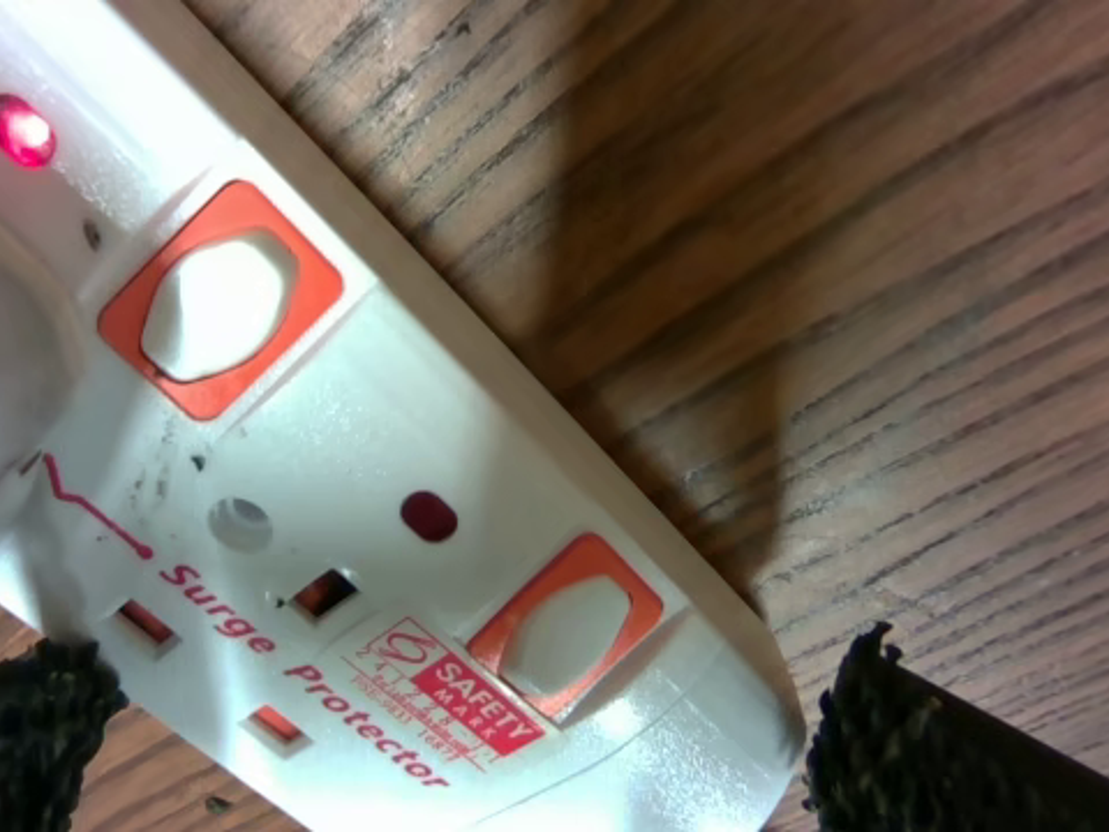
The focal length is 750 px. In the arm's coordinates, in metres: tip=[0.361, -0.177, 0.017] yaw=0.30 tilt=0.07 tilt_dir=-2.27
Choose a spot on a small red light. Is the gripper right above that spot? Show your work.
Small red light: at (17, 125)
Going straight down, the gripper lands at: (467, 688)
Offset right in the picture ~ -0.042 m
Offset up in the picture ~ 0.066 m
Picture right, in the arm's axes = (cos(yaw), sin(yaw)) = (cos(0.30), sin(0.30)) = (0.955, 0.296)
Picture up, in the arm's axes = (-sin(yaw), cos(yaw)) = (-0.296, 0.955)
Move = offset right * picture right + offset up * picture up = -0.042 * (0.955, 0.296) + 0.066 * (-0.296, 0.955) = (-0.060, 0.051) m
Goal = tip + move = (0.361, -0.177) + (-0.060, 0.051) = (0.301, -0.126) m
Length of the move = sqrt((-0.060)**2 + 0.051**2) = 0.079 m
Lined up (within 0.02 m)? 0.079 >= 0.02, so no
